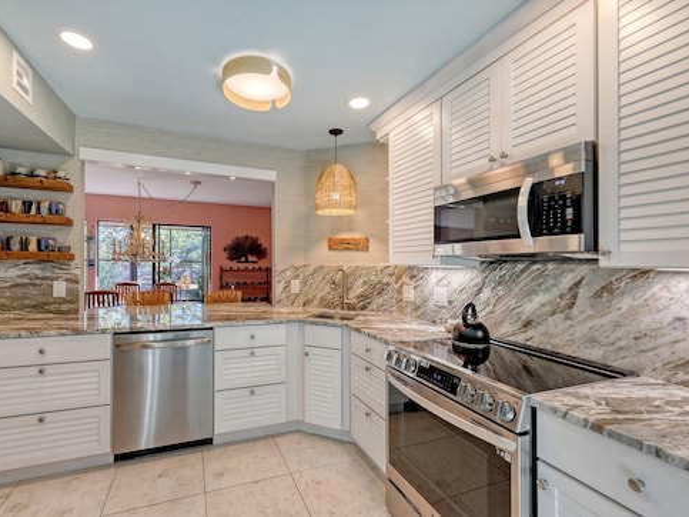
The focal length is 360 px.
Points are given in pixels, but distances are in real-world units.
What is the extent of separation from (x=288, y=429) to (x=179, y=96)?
258 centimetres

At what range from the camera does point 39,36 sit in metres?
1.78

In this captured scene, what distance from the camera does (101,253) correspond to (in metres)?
6.66

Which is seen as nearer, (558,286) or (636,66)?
(636,66)

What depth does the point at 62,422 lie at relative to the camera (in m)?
2.06

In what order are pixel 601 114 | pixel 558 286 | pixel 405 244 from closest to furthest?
pixel 601 114 < pixel 558 286 < pixel 405 244

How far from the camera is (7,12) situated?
1.59 meters

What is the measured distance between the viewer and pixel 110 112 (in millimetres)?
2734

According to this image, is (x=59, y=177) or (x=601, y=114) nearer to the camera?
(x=601, y=114)

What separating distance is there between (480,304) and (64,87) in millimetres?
3093

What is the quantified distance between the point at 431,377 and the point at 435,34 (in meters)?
1.70

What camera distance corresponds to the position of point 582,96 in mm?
1491

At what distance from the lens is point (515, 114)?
178 cm

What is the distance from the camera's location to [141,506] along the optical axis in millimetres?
1843

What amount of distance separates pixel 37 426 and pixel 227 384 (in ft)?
3.65

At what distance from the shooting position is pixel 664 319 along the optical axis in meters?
1.47

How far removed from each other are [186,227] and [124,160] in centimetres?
469

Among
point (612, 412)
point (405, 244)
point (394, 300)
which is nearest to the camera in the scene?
point (612, 412)

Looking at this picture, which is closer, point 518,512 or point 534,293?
point 518,512

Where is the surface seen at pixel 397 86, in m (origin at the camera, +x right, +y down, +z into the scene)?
(0.33, -1.13, 2.43)

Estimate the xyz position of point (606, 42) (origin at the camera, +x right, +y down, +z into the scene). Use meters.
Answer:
(0.95, -0.79, 1.42)

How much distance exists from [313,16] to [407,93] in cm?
96

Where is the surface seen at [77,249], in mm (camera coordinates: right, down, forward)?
(-2210, -77, 2824)
